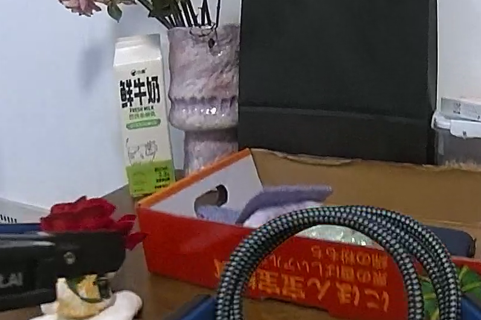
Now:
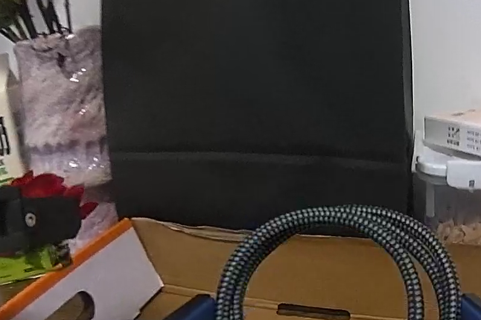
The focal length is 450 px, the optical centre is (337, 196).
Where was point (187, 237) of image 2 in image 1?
[288, 161]
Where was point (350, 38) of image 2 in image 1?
[399, 47]
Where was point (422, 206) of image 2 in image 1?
[437, 147]
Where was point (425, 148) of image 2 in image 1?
[440, 115]
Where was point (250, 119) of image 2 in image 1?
[337, 90]
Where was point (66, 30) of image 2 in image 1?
[214, 24]
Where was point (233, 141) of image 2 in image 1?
[325, 102]
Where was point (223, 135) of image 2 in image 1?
[319, 98]
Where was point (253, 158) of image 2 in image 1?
[337, 113]
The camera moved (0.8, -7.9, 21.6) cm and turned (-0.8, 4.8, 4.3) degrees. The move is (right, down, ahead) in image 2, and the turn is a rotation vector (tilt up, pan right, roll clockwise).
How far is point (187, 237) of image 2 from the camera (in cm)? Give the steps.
In image 1: (288, 161)
Lens distortion: too large to triangulate
Depth by eye ≈ 34.7 cm
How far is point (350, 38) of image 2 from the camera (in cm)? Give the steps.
In image 1: (399, 47)
Lens distortion: too large to triangulate
Depth by eye ≈ 27.5 cm
